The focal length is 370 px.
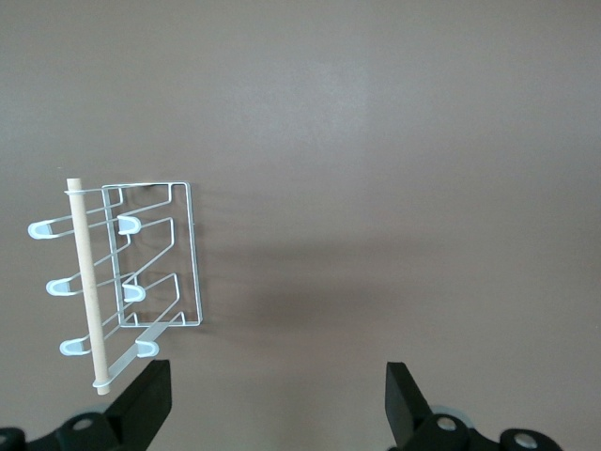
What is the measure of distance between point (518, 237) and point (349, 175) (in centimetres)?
27.1

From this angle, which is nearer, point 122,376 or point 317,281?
point 317,281

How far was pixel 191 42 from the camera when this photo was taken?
511 millimetres

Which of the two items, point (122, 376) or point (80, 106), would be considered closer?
point (80, 106)

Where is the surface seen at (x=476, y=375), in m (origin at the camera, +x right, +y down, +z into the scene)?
(0.281, 0.236, 0.586)

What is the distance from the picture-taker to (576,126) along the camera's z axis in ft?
1.675

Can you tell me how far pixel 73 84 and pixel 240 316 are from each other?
1.402 ft

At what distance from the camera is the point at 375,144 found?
52.6 cm

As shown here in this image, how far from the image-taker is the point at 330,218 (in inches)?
21.61

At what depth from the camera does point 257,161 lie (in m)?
0.538

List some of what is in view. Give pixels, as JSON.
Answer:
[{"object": "rack", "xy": [141, 282]}]

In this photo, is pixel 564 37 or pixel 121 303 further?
pixel 121 303

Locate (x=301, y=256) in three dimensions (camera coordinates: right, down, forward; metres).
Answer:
(-0.002, 0.042, 0.561)

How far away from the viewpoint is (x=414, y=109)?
20.30 inches

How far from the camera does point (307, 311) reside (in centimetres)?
57.7

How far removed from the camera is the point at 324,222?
0.550 m

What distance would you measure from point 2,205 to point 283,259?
449mm

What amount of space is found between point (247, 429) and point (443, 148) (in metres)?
0.558
